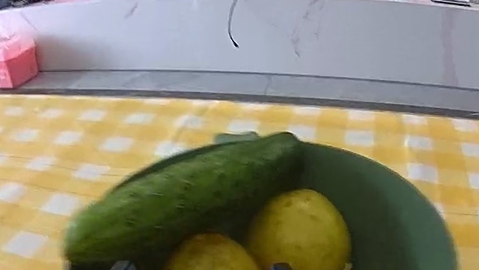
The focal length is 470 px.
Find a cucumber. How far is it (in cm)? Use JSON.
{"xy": [173, 202], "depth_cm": 23.2}
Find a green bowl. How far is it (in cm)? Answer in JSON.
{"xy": [402, 244], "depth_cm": 25.0}
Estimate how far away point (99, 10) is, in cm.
177.2
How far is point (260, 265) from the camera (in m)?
0.26
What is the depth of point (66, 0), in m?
1.89
